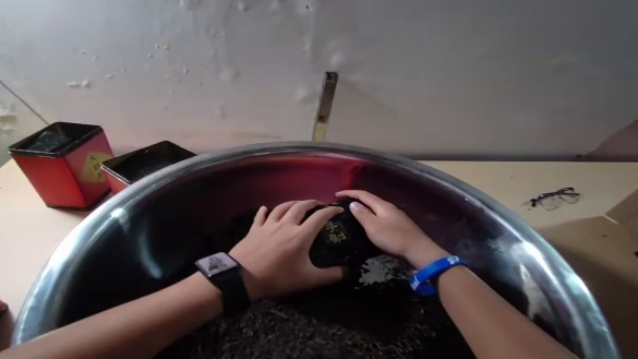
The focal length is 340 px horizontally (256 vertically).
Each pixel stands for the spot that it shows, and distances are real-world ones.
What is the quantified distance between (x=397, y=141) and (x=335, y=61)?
339 millimetres

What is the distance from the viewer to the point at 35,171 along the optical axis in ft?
1.89

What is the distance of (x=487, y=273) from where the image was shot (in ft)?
1.70

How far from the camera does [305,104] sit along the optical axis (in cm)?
78.4

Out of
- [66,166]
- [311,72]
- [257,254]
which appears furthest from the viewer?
[311,72]

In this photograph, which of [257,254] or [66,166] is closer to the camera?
[257,254]

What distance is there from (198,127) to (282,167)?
37.0cm

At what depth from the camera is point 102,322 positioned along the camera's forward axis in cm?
26.8

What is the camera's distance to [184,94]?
728 millimetres

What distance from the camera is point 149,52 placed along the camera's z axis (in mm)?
639

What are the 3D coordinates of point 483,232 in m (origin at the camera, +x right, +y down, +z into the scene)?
(0.234, 0.097, 0.521)

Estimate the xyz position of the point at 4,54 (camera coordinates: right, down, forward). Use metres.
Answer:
(-0.623, -0.326, 0.604)

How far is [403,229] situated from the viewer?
386 millimetres

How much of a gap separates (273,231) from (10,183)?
0.70 meters

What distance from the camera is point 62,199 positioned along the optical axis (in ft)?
2.07

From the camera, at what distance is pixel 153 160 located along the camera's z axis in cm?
58.6

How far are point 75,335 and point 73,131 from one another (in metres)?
0.57

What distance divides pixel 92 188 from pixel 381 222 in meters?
0.57

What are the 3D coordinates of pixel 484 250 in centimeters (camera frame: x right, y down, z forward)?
(23.5, 13.0, 52.6)

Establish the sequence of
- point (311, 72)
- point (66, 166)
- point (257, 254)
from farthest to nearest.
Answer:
point (311, 72), point (66, 166), point (257, 254)

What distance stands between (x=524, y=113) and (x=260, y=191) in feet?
2.64
